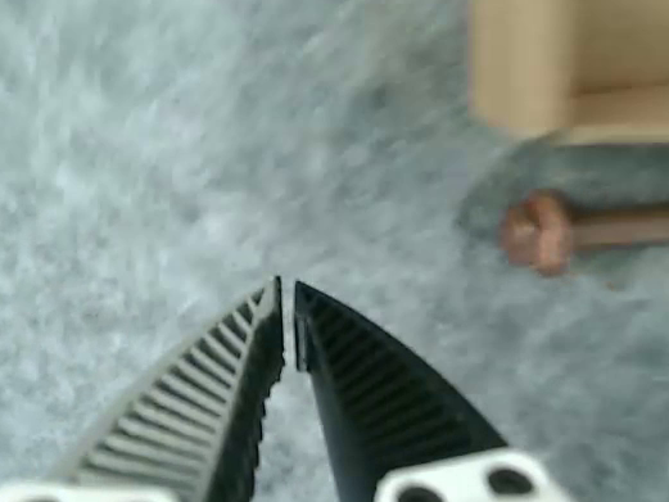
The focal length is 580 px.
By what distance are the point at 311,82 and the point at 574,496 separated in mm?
127

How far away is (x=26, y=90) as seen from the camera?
0.122 meters

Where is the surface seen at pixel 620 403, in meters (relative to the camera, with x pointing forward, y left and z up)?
(0.147, -0.072, -0.038)

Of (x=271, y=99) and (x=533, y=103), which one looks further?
(x=271, y=99)

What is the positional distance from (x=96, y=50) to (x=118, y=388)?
0.267 ft

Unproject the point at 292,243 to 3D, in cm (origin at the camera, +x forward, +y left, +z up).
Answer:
(13.4, 1.0, 0.2)

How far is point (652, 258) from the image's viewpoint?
133 mm

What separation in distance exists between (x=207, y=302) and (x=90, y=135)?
0.046 metres

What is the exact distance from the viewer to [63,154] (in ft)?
0.418

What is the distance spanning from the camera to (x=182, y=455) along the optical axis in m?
0.081

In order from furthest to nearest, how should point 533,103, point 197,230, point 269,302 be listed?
point 197,230
point 269,302
point 533,103

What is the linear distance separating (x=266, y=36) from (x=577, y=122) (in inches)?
2.51

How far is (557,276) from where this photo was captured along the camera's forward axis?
0.443 feet

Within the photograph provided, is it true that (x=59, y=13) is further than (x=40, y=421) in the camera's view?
No

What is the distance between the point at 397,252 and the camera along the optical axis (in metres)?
0.134

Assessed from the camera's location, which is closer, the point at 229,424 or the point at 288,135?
the point at 229,424

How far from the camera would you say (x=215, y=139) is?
12.5 cm

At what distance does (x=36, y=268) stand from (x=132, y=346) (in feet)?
0.094

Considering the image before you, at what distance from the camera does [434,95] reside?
0.397 ft

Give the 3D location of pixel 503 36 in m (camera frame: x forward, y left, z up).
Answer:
(0.091, -0.027, 0.034)

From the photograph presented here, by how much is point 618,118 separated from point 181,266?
0.096m

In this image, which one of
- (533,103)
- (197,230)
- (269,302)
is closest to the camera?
(533,103)

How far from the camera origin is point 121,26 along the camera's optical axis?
11.7 cm
